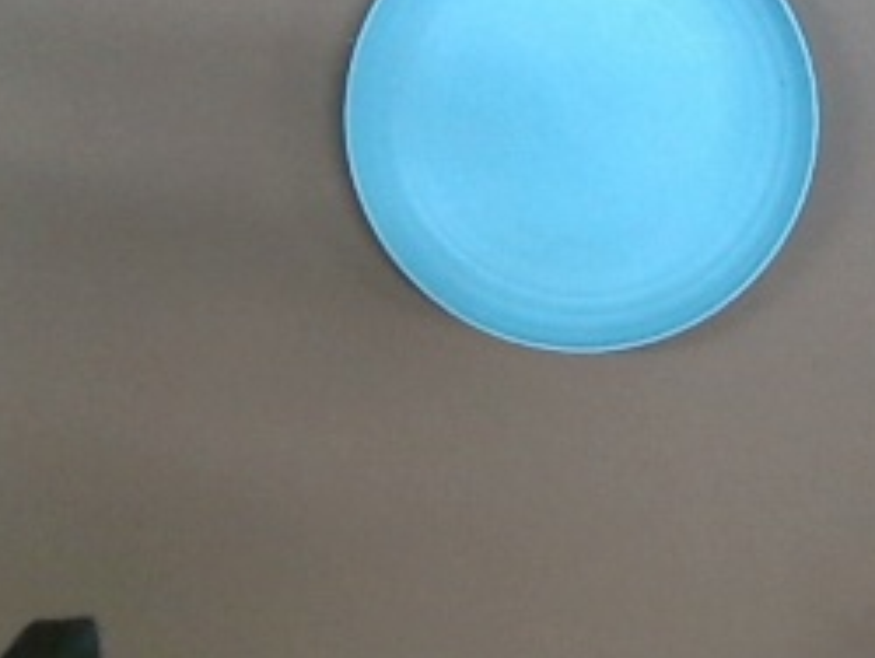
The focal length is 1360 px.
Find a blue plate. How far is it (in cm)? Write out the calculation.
Location: (582, 113)
Opposite edges: (348, 119), (817, 119)
Size in the image = 817 - 348 = 469 px
True size ≈ 20.1 cm
Depth = focal length × true size / size in the image = 1360 × 20.1 / 469 = 58.3 cm
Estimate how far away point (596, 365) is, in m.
0.61
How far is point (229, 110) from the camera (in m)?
0.60
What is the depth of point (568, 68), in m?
0.59
